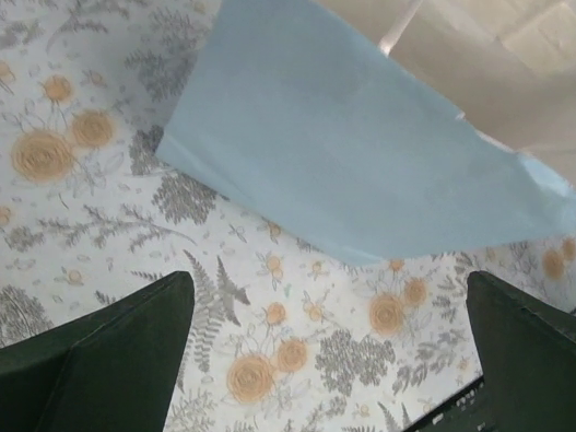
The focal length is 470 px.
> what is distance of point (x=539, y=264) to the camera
0.554 m
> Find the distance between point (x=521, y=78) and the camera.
0.295 m
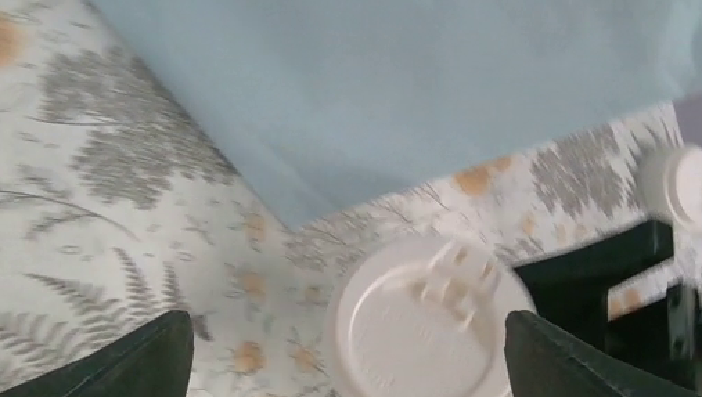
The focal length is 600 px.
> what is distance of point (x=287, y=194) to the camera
0.344 m
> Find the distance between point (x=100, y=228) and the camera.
0.310 m
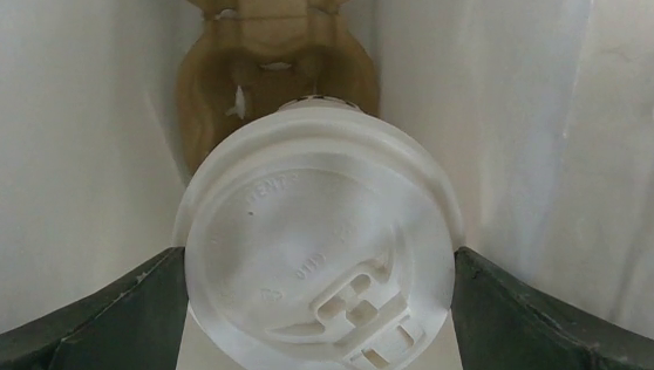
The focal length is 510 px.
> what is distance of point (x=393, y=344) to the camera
0.144 m
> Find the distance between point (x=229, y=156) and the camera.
0.136 m
